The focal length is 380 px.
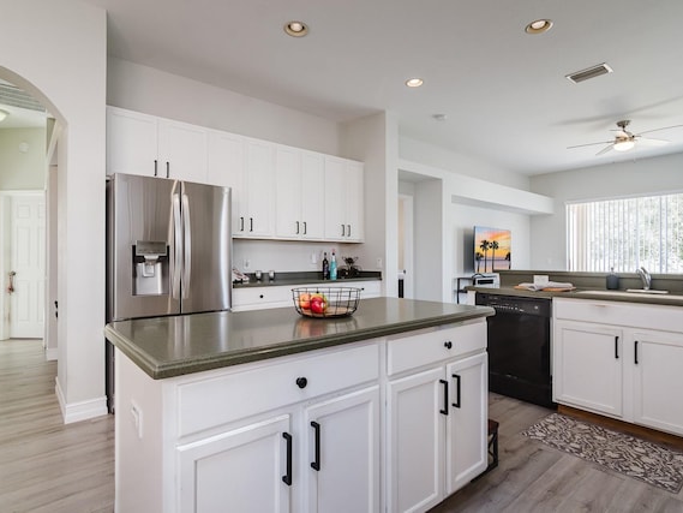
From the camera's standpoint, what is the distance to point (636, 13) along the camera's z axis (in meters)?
2.69

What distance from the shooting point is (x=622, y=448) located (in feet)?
7.94

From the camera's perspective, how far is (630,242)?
685 cm

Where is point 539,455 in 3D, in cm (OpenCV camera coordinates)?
(120, 121, 231)

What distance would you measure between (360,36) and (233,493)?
3112 millimetres

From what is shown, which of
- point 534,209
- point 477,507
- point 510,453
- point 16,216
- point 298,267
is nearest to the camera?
point 477,507

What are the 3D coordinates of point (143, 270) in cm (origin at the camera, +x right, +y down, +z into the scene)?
(-148, 11, 288)

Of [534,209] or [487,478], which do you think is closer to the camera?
[487,478]

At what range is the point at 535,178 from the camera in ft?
26.7

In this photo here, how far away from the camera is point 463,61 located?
3423mm

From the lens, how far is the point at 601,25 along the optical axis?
284 cm

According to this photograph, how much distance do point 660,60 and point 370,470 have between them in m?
4.19

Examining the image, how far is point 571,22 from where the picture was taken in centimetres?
280

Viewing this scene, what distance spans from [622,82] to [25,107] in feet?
22.0

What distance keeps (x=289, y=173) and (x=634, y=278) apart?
10.8 feet

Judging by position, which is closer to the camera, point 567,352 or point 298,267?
point 567,352

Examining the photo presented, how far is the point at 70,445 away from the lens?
2379 millimetres

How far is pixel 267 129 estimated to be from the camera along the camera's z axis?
437 cm

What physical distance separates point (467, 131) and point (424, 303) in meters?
3.93

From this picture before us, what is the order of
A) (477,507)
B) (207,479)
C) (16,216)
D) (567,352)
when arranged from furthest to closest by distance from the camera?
(16,216)
(567,352)
(477,507)
(207,479)

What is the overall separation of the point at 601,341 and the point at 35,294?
710 cm

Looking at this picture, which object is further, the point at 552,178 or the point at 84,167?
the point at 552,178

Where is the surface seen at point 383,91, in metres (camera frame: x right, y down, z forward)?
(0.45, -1.73, 4.05)
